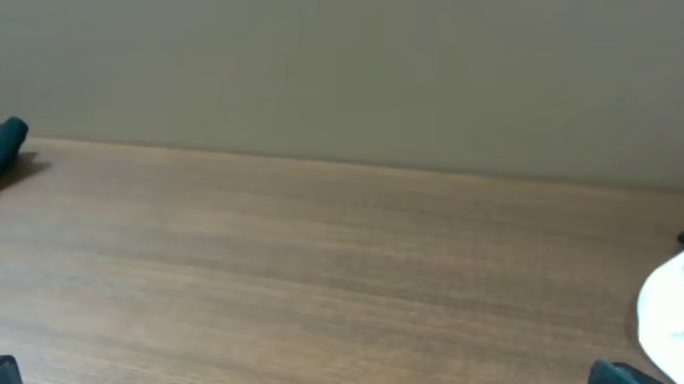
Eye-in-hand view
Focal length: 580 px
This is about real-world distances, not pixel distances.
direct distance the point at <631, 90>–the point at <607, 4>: 86 millimeters
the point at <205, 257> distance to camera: 481 millimeters
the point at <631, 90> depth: 558 millimeters
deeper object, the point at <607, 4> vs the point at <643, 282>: the point at <607, 4>
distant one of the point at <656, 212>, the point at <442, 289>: the point at <656, 212>
